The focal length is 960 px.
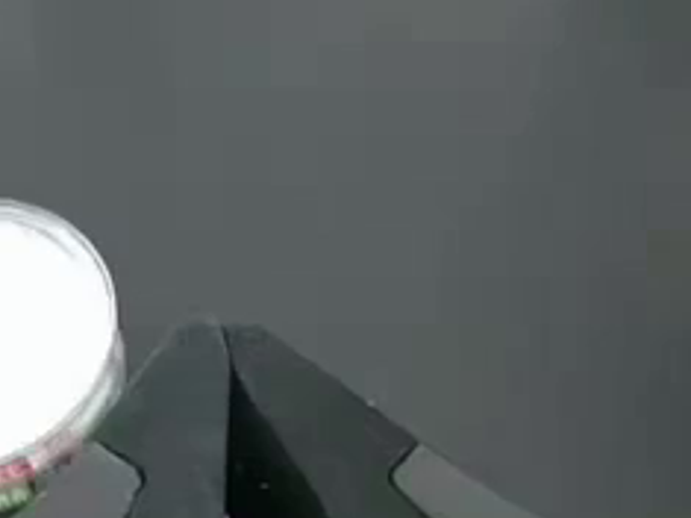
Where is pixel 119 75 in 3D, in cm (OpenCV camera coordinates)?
(-8.6, -7.0, 35.3)

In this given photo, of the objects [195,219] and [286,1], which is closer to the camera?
[195,219]

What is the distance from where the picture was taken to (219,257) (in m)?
0.306

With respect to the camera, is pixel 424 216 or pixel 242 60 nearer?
pixel 424 216

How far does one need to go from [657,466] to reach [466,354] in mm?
55

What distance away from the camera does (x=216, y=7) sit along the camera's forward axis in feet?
1.240

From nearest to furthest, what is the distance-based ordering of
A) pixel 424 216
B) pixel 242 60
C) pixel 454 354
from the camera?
pixel 454 354 → pixel 424 216 → pixel 242 60

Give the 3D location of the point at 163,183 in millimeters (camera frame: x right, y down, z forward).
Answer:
(-63, -26, 322)

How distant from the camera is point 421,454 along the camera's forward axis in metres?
0.078

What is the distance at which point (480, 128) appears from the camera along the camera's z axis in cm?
34.6

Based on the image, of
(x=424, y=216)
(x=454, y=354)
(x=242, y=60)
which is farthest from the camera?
(x=242, y=60)

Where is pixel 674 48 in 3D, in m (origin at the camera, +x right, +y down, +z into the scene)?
(0.116, -0.077, 0.375)

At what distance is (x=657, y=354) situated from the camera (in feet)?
0.975

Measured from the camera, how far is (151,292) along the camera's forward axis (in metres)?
0.296

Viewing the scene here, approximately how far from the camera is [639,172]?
0.338m

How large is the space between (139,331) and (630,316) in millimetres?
145

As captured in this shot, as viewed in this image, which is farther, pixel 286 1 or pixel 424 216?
pixel 286 1

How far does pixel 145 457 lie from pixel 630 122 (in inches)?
12.09

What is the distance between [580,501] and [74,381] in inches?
5.30

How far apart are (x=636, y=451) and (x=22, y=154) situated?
0.215 metres

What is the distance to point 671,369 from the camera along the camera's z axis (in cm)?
29.4

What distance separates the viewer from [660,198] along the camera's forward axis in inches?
13.05

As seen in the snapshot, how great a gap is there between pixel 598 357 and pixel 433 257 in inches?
2.15
